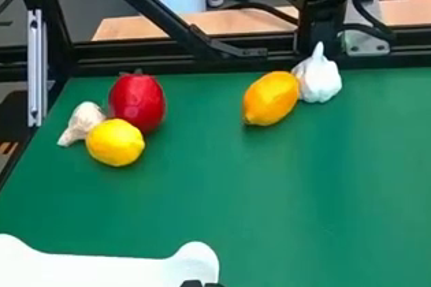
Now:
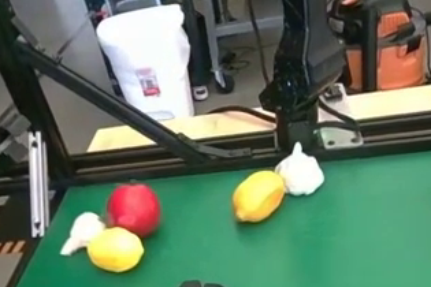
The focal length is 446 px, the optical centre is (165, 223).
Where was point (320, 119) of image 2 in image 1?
[347, 20]
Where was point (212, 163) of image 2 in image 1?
[224, 62]
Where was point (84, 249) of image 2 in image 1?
[82, 141]
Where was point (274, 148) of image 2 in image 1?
[292, 51]
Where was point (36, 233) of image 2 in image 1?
[32, 122]
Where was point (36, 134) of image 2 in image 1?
[36, 12]
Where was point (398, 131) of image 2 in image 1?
[429, 43]
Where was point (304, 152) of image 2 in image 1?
[325, 55]
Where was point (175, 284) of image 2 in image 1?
[175, 183]
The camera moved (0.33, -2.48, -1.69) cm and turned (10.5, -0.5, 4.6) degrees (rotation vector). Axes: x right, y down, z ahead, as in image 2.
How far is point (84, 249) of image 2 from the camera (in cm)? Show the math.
In image 1: (82, 141)
Lens distortion: small
Without the rotation = (82, 141) rotated by (-10.5, 0.5, -4.6) degrees = (84, 230)
Disparity in y = 230 − 249 = -19 px
Pixels from centre = 230 − 223 = 7 px
Depth = (focal length × move down − pixels from centre × move ahead) ÷ disparity = (446 × (-2.48) − 7 × (-1.69)) ÷ (-19) = (-1106.08 − (-11.83)) ÷ (-19) = -1094.25 ÷ (-19) = 57.6 cm
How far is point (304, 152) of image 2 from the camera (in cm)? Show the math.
In image 1: (325, 55)
Lens distortion: small
Without the rotation = (325, 55) rotated by (-10.5, 0.5, -4.6) degrees = (311, 131)
Disparity in y = 131 − 152 = -21 px
Pixels from centre = 131 − 223 = -92 px
Depth = (focal length × move down − pixels from centre × move ahead) ÷ disparity = (446 × (-2.48) − (-92) × (-1.69)) ÷ (-21) = (-1106.08 − 155.48) ÷ (-21) = -1261.56 ÷ (-21) = 60.1 cm
